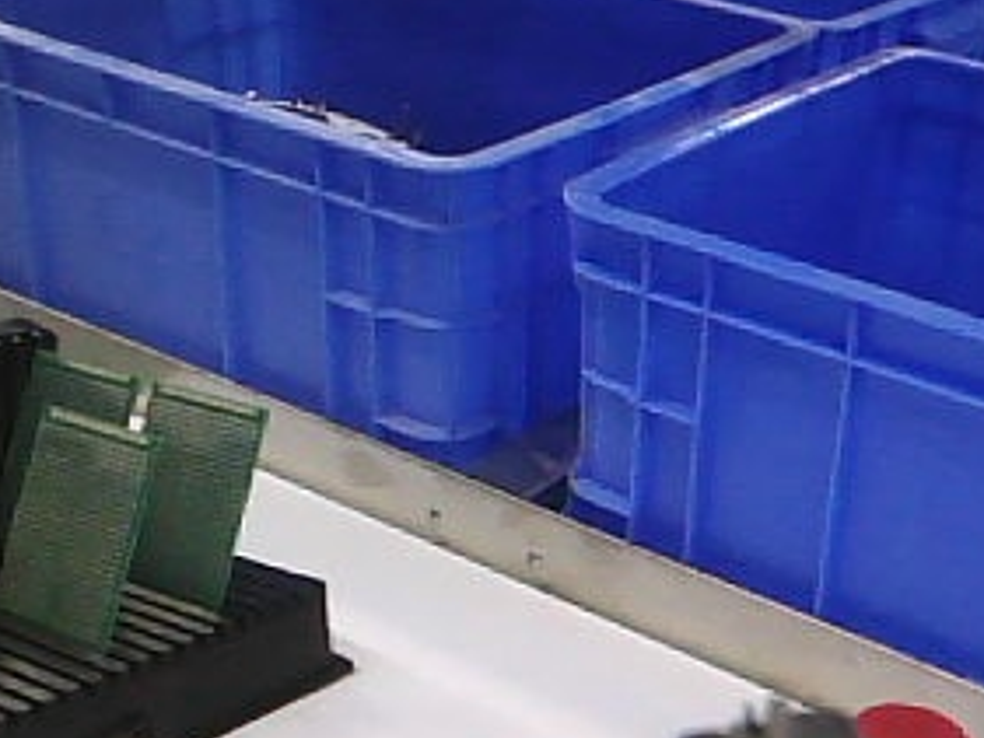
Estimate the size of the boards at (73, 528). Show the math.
Physical size ~ 7.4 cm
Edge pixels: (48, 628), (100, 421)
Apparent size = sqrt((100 - 48)**2 + (628 - 421)**2) = 213 px
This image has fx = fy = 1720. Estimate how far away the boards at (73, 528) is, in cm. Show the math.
Distance from the camera = focal length * physical size / apparent size = 1720 * 7.4 / 213 = 59.8 cm
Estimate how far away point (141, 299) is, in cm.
86.3
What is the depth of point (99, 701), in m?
0.57
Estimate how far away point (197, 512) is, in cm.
63.6
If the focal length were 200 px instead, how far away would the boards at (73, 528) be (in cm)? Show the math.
Distance from the camera = focal length * physical size / apparent size = 200 * 7.4 / 213 = 6.9 cm
